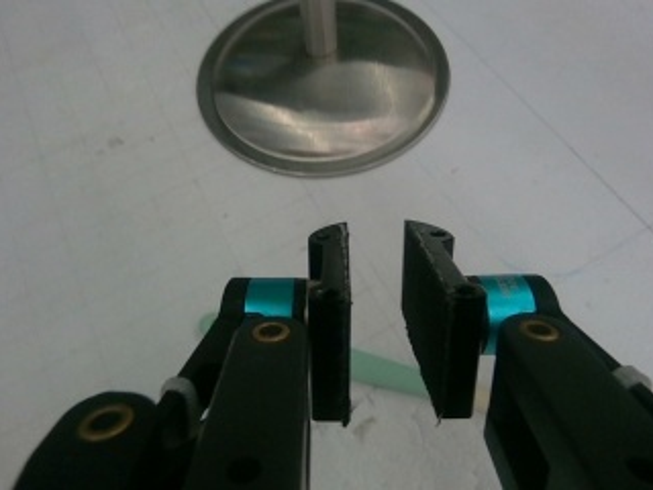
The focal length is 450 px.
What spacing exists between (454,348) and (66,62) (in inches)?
12.06

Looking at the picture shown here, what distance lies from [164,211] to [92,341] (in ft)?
0.23

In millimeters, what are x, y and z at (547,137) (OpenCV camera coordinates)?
(118, -57, 234)

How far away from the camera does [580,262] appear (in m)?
0.20

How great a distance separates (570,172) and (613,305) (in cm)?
7.1

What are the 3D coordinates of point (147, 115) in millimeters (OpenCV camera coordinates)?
(-103, -75, 257)

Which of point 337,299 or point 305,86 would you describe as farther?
point 305,86

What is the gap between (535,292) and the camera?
0.08 meters

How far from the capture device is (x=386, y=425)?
179 millimetres

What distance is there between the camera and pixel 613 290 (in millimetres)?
196

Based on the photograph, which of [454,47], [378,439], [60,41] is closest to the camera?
[378,439]

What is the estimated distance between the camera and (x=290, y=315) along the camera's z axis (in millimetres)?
82

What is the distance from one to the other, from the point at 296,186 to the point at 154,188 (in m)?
0.08

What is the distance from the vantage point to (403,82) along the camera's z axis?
0.811ft

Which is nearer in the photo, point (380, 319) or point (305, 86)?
point (380, 319)

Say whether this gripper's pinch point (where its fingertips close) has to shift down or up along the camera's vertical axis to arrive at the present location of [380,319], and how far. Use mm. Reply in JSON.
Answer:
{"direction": "down", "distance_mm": 27}

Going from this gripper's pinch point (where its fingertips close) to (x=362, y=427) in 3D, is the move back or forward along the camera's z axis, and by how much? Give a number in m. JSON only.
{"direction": "forward", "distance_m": 0.067}

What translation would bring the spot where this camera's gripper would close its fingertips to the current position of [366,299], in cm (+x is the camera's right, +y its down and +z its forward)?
(0.8, 1.8, 9.0)

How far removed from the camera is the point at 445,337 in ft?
0.25

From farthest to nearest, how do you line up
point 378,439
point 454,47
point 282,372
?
1. point 454,47
2. point 378,439
3. point 282,372

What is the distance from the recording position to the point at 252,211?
22.5 cm

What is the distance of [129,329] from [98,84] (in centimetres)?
16.0

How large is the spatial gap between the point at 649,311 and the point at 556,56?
0.16 m

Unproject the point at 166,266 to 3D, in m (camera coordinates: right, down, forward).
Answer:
(-0.077, 0.010, 0.215)

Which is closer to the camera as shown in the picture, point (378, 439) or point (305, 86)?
point (378, 439)

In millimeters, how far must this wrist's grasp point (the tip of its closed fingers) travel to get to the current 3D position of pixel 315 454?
101

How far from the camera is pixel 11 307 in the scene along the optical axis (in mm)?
210
